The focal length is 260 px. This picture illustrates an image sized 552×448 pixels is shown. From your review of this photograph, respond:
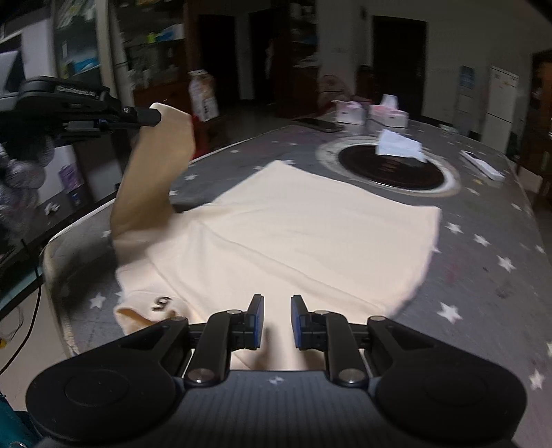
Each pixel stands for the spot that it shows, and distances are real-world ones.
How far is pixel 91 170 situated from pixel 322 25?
397.4 centimetres

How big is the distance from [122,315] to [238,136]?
3.099m

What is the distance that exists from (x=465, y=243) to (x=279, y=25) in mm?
3986

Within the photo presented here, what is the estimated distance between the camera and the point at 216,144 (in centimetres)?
233.6

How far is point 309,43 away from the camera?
3195 mm

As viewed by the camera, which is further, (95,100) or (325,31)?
(325,31)

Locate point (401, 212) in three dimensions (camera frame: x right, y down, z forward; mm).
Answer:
(165, -34, 307)

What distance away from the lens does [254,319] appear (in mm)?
100

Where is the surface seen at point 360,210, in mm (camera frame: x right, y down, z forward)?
(108, -35, 315)

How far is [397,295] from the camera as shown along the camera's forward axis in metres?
0.206

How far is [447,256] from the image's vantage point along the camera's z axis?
25.0 cm

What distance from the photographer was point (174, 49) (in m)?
1.824

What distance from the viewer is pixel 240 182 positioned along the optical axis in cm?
40.8

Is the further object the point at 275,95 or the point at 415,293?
the point at 275,95

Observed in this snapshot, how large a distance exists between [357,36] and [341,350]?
4753 millimetres

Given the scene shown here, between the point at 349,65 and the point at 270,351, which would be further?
the point at 349,65

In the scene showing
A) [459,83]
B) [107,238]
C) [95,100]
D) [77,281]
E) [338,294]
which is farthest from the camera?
[459,83]

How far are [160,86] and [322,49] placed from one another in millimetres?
2983

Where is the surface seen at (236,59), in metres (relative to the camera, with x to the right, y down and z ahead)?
(-0.765, -3.501, 4.072)

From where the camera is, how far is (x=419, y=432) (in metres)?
0.032

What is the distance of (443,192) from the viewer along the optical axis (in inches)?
14.80

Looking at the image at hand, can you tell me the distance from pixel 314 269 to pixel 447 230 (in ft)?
0.668

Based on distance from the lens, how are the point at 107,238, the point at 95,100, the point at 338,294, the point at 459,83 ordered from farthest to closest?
the point at 459,83 > the point at 107,238 > the point at 338,294 > the point at 95,100
